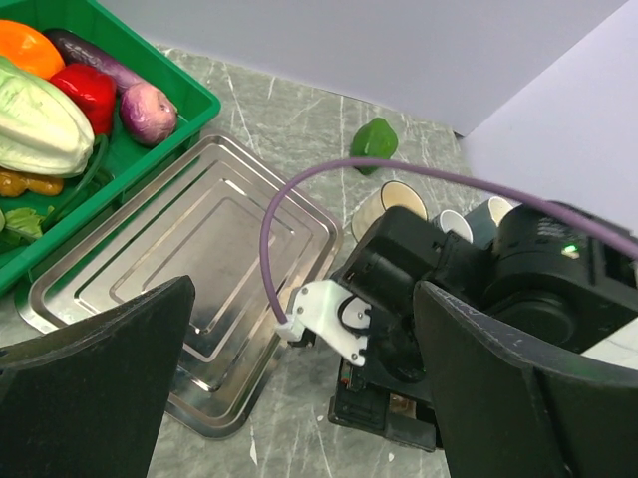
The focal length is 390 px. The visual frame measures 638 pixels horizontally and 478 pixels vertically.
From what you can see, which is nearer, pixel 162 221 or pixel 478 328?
pixel 478 328

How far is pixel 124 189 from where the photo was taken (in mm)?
410

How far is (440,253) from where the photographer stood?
25.5 cm

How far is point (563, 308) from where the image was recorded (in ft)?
0.645

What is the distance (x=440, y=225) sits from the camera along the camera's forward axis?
59.6 centimetres

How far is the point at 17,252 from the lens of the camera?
0.376m

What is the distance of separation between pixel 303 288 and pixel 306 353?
0.552 ft

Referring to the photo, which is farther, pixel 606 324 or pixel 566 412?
pixel 606 324

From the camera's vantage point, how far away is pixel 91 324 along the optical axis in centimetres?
9.6

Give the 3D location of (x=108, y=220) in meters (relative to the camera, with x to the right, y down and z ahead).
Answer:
(-0.235, -0.024, 0.434)

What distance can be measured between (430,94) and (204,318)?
26.40 inches

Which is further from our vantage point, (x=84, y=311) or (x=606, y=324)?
(x=84, y=311)

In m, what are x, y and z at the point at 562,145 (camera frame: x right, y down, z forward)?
(0.491, -0.192, 0.773)

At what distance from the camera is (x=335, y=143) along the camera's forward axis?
0.702m

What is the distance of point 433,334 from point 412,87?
2.571ft

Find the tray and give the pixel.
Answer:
(180, 270)

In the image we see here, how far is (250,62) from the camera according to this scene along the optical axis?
0.679m

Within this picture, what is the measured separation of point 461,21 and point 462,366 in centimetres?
75.1
